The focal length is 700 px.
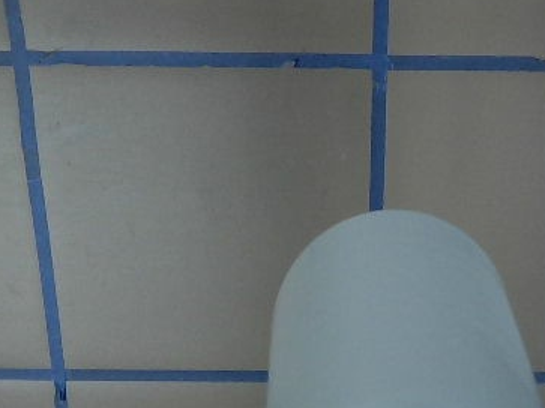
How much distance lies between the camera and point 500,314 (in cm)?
15.4

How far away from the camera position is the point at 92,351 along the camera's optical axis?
54.8 centimetres

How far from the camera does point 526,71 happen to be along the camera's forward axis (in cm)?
44.8

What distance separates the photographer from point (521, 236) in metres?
0.483

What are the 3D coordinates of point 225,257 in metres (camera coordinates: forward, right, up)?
(0.513, -0.033, -0.038)

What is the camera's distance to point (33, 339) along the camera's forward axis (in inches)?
21.64

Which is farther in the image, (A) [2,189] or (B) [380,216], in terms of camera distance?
(A) [2,189]

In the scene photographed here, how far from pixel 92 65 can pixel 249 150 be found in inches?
4.62

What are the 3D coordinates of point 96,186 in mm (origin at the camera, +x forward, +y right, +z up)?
(506, -122, 12)

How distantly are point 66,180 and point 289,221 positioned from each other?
157mm

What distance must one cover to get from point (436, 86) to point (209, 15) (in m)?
0.156

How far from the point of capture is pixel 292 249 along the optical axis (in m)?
0.505

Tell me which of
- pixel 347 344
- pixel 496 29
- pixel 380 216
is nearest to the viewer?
pixel 347 344

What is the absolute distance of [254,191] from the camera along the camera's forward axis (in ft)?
1.621

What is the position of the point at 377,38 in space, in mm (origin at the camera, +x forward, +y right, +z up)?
(452, 69, 109)

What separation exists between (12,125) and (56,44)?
0.065 metres

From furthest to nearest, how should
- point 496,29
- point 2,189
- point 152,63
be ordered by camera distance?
1. point 2,189
2. point 152,63
3. point 496,29

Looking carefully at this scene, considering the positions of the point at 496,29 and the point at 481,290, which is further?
the point at 496,29

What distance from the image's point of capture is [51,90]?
0.487 metres

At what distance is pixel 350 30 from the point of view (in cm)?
45.2

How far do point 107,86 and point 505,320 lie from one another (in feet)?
1.251

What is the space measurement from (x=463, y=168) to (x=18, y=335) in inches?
13.84
